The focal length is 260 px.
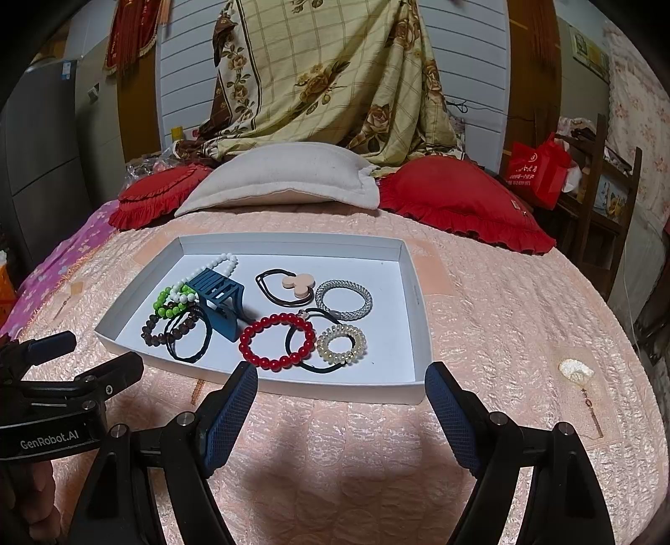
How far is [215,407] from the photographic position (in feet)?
0.25

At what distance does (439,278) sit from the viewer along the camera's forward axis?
307mm

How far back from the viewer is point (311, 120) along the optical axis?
30.59 inches

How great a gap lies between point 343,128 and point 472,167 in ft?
1.80

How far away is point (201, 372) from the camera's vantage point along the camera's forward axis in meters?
0.18

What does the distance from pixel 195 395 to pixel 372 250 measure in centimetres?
26.3

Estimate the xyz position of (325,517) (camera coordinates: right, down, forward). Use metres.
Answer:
(-0.008, 0.136, 0.118)

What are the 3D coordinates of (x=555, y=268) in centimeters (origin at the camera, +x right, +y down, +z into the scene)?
(40.0, -5.4, 34.5)

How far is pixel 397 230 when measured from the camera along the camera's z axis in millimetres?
403

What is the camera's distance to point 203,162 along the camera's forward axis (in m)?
0.78

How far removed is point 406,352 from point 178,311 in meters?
0.24

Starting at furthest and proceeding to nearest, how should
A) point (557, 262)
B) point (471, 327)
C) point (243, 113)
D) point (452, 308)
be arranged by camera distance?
point (243, 113) > point (557, 262) > point (452, 308) > point (471, 327)

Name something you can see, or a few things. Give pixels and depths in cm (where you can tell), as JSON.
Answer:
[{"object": "beige pillow", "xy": [285, 176], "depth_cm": 42.9}, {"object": "peach charm", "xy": [297, 283], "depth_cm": 28.4}, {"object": "clear coil tie", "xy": [341, 344]}, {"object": "silver band", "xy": [343, 300]}, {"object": "red bracelet", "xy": [277, 342]}]

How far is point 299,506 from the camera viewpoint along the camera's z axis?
0.12 metres

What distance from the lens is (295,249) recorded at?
0.34 metres

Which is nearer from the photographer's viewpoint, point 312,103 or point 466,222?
point 466,222

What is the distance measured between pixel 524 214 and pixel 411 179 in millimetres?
244

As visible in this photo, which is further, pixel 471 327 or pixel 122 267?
pixel 122 267
